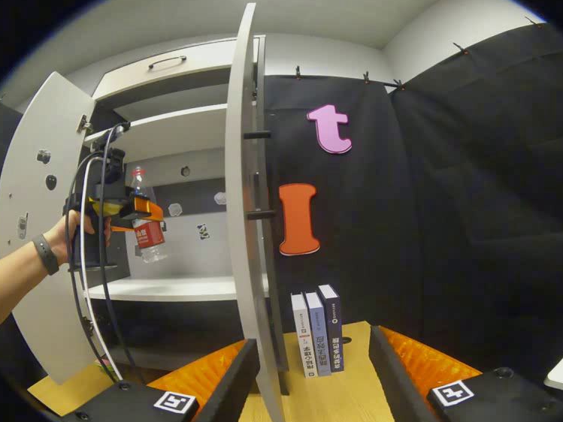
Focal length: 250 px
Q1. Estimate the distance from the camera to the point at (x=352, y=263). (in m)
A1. about 0.957 metres

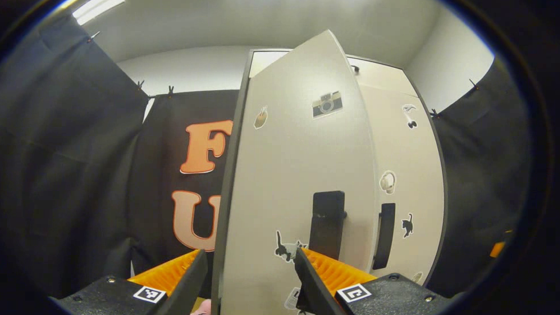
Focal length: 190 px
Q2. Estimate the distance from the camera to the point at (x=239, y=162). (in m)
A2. about 0.293 metres

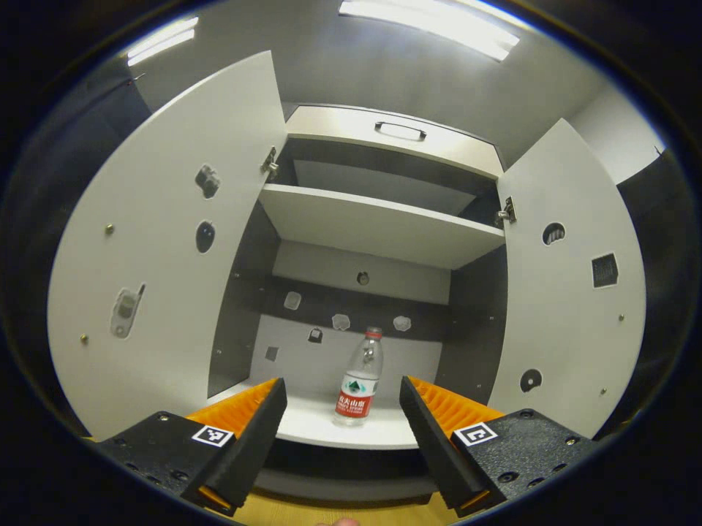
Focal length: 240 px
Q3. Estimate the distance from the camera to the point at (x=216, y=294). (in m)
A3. about 0.285 metres

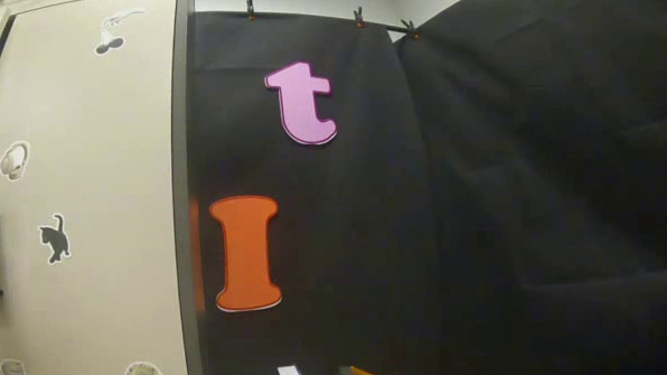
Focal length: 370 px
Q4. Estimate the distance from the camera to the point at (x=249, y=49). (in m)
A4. about 0.998 metres

